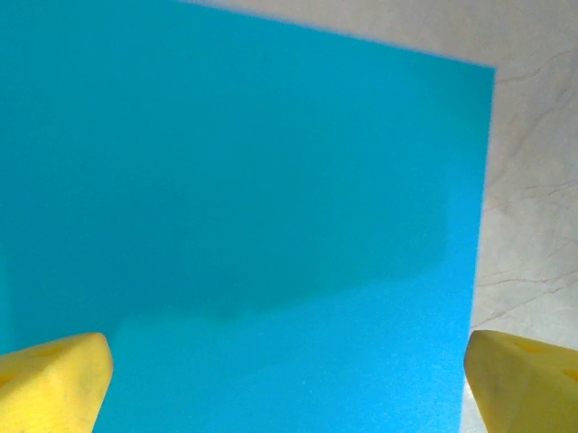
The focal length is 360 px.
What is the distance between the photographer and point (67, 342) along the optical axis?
84 mm

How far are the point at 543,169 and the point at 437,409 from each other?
0.386ft

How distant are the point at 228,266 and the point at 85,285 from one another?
0.151 feet

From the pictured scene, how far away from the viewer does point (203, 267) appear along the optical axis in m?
0.122

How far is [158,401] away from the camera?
0.395 feet

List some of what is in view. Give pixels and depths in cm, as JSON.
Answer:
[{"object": "sheet", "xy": [253, 180], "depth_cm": 12.5}]

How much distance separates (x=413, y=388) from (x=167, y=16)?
0.169 meters

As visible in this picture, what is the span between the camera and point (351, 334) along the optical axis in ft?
0.455

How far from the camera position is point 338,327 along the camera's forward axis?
13.7 centimetres

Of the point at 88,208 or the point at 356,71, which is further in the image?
the point at 356,71

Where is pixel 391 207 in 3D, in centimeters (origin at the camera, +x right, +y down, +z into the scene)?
(4.2, -0.4, 14.0)

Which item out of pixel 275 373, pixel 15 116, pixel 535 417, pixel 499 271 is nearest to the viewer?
pixel 535 417

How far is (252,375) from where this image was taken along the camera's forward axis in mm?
129

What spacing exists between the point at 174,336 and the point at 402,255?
0.091 metres

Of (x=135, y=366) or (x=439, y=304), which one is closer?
(x=135, y=366)

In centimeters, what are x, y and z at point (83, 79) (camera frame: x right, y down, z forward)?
(-6.2, -4.3, 10.9)

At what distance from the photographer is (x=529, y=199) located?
159mm

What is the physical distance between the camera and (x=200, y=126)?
11.9 centimetres
